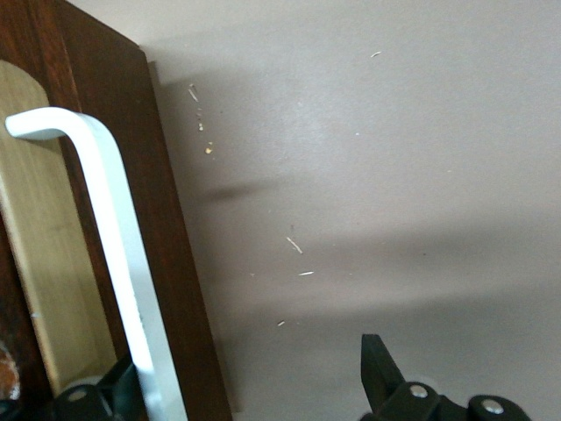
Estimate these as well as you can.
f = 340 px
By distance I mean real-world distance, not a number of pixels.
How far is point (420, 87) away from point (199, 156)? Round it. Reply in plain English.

Taking depth into account, point (420, 87) and point (199, 156) are 17 centimetres apart.

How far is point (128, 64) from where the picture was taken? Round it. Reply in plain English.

By my estimate, point (128, 64) is 23 centimetres from the camera.

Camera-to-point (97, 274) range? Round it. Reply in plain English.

The scene depth at point (97, 274) is 15 centimetres.

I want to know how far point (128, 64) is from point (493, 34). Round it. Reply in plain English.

Point (128, 64) and point (493, 34) sit about 25 centimetres from each other.

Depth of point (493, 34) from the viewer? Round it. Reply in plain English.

In this image, the depth of point (493, 34) is roughly 22 centimetres.

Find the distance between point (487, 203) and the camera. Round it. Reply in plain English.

The range from the camera to point (487, 203) is 24 centimetres.

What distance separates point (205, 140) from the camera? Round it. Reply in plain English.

By my estimate, point (205, 140) is 27 centimetres from the camera.

